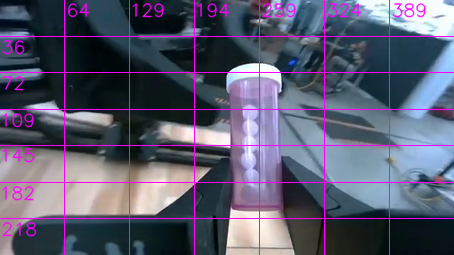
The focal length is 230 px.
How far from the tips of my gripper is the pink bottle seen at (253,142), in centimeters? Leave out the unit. 1.6
